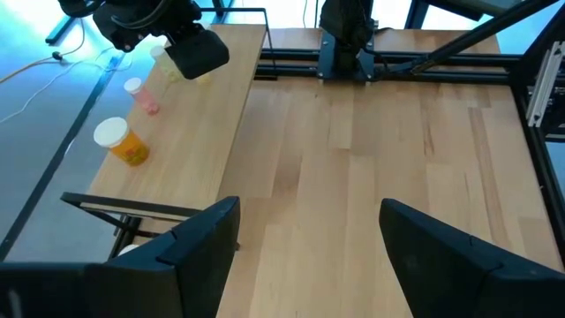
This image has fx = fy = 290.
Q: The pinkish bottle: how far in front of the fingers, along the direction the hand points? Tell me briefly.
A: 34.8 cm ahead.
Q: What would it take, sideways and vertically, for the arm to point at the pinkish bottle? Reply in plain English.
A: Needs 24.0 cm left and 1.4 cm up to point at the pinkish bottle.
